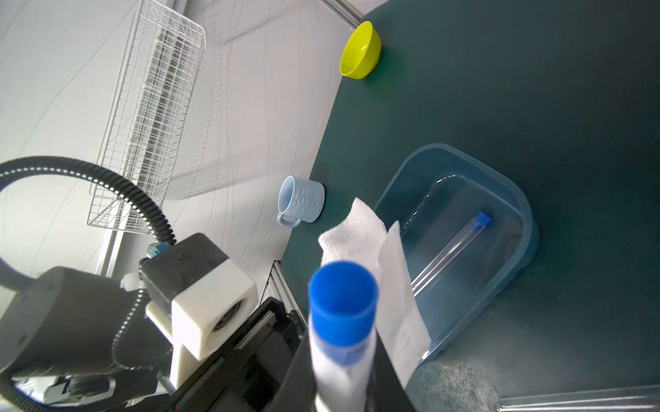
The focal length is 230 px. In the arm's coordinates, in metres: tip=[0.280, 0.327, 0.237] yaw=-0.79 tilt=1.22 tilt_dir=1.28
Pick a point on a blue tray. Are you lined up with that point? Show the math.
Blue tray: pixel (443, 186)
Spot straight below the gripper: (530, 338)
Offset right in the picture ≈ -0.041 m
Offset up in the picture ≈ 0.170 m
Picture right, in the arm's axes = (cos(yaw), sin(yaw)) = (cos(-0.79), sin(-0.79)) = (0.704, -0.710)
Picture up, in the arm's axes = (-sin(yaw), cos(yaw)) = (0.710, 0.704)
Move = offset right × picture right + offset up × picture up = -0.041 × (0.704, -0.710) + 0.170 × (0.710, 0.704) = (0.092, 0.149) m
New position = tip + move = (0.280, 0.327) + (0.092, 0.149) = (0.372, 0.476) m
Distance to move = √(0.092² + 0.149²) = 0.175 m
Lined up (within 0.02 m)? 0.175 ≥ 0.02, so no
